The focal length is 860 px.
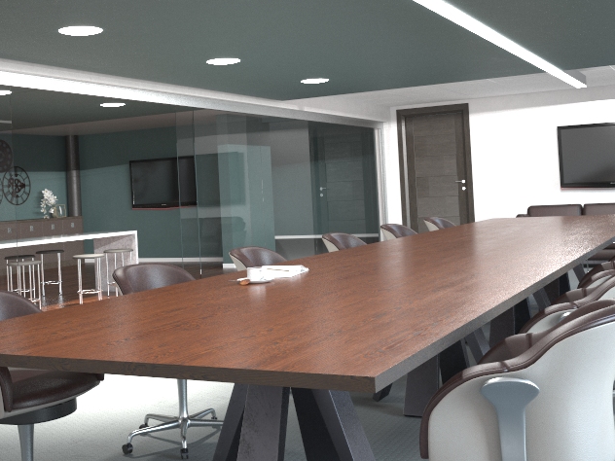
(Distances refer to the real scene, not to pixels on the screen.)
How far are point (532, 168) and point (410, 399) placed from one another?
8.14 m

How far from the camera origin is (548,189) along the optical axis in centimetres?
1153

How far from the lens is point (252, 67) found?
663cm

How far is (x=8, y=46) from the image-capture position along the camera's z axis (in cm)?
513

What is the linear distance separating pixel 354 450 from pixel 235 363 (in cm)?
102

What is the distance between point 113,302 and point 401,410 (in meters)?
1.75

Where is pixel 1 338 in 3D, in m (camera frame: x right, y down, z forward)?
(-0.80, 0.28, 2.24)

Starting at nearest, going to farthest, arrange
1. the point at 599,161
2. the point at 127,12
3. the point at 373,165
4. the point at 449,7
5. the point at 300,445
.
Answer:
1. the point at 300,445
2. the point at 127,12
3. the point at 449,7
4. the point at 599,161
5. the point at 373,165

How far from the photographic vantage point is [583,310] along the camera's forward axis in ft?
7.24

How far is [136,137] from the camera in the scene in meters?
14.3

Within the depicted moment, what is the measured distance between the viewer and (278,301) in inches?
108

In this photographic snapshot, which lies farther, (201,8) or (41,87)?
(41,87)

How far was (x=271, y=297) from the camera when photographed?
288 cm

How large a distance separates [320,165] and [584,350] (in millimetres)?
8538

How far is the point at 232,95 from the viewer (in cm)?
833

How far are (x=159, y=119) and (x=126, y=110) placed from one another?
3325 millimetres

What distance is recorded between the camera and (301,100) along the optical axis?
383 inches

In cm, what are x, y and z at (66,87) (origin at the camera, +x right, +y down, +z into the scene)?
(-179, -106, 627)

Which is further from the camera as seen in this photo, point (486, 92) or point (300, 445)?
point (486, 92)

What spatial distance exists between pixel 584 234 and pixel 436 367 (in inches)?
69.2

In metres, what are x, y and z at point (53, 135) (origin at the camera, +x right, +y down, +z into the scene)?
(-4.37, -1.62, 14.53)

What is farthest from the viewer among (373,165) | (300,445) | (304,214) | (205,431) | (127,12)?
(373,165)

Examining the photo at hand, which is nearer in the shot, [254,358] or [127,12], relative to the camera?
[254,358]
